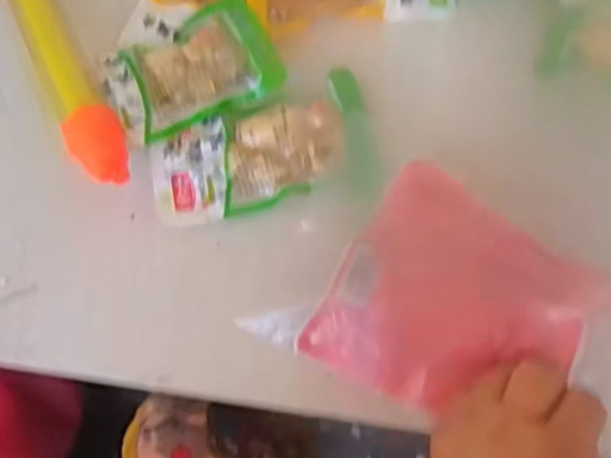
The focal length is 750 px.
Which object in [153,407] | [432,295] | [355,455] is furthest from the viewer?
[355,455]

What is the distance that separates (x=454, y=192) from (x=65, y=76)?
0.23 m

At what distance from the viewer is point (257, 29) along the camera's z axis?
0.45 m

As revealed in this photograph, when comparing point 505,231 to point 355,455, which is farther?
point 355,455

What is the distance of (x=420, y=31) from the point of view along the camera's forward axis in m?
0.47

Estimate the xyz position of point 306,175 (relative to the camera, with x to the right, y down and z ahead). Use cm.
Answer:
(0.1, -3.0, 42.7)

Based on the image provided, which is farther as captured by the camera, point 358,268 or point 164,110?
point 164,110

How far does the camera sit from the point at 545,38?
17.58 inches

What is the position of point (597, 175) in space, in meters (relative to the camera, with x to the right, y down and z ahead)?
(0.169, -0.031, 0.431)

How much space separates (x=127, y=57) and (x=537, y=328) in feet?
0.94

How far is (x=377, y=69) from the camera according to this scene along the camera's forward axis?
1.521ft

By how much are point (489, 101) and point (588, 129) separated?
5.9 cm

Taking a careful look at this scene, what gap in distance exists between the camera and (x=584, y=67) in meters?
0.44

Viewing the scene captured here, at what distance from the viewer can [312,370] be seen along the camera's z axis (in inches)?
15.47

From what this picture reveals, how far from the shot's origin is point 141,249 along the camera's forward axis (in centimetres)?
42.7

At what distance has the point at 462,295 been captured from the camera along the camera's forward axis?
382 millimetres

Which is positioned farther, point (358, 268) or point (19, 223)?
point (19, 223)

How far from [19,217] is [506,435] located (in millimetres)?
294

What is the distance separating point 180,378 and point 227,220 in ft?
0.30

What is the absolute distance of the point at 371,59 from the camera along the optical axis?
46.4 centimetres

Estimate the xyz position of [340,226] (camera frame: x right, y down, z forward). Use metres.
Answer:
(0.020, -0.001, 0.411)

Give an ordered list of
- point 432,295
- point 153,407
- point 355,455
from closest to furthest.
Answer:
point 432,295
point 153,407
point 355,455

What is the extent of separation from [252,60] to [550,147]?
184mm
